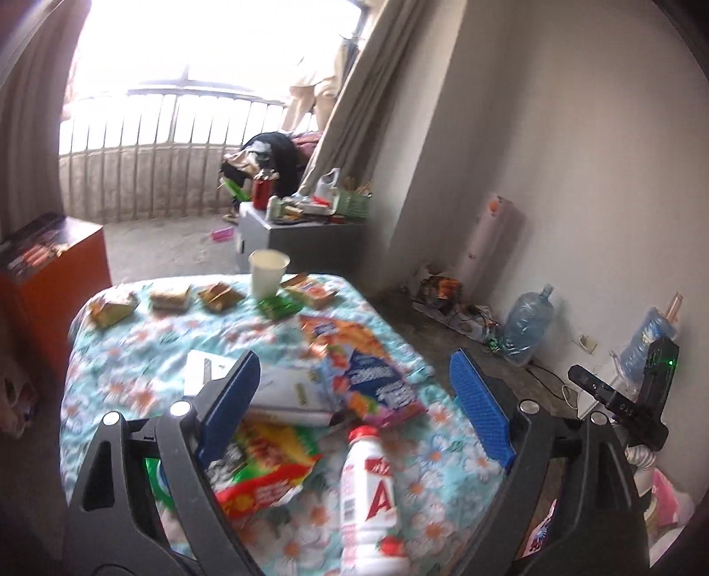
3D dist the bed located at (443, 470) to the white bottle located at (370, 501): 14.1 centimeters.
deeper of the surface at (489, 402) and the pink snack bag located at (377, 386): The pink snack bag located at (377, 386).
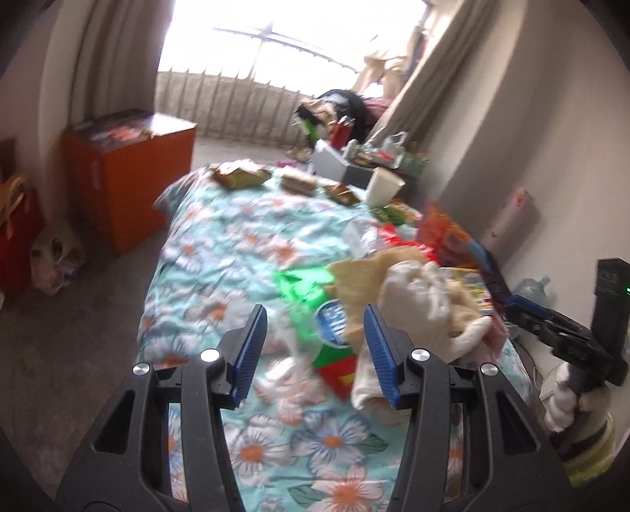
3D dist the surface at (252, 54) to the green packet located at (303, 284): 219.7 centimeters.
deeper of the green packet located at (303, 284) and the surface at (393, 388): The green packet located at (303, 284).
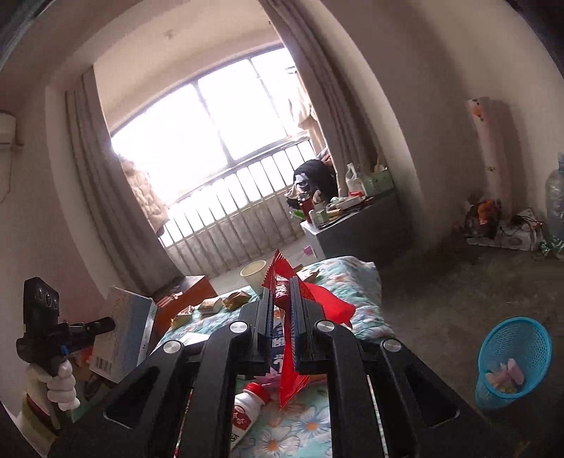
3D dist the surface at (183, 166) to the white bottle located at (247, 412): 265.8 centimeters.
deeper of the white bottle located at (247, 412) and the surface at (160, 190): The surface at (160, 190).
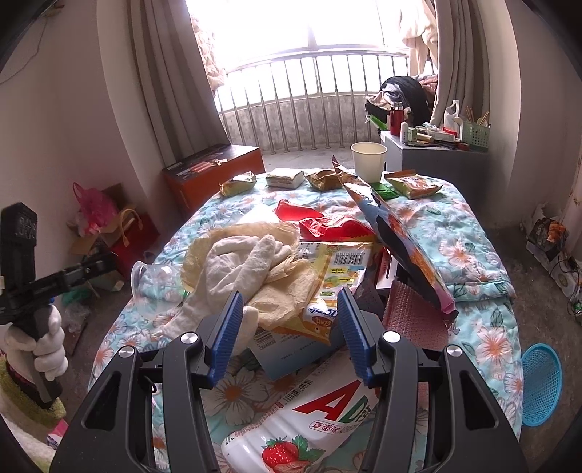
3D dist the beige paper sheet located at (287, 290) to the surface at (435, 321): 12.9 centimeters.
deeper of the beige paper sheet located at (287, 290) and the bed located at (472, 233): The bed.
